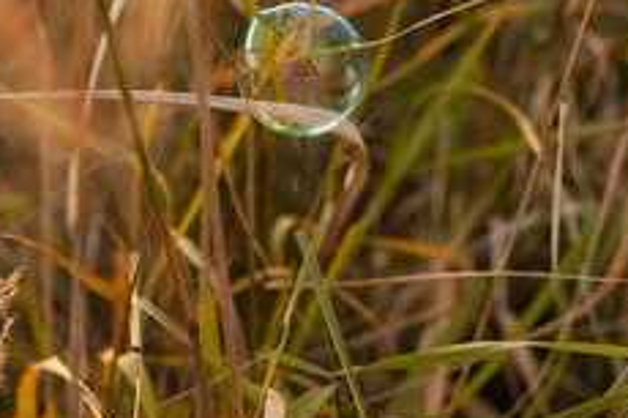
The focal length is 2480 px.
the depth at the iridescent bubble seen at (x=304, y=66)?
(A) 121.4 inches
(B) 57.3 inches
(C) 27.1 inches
(C) 27.1 inches
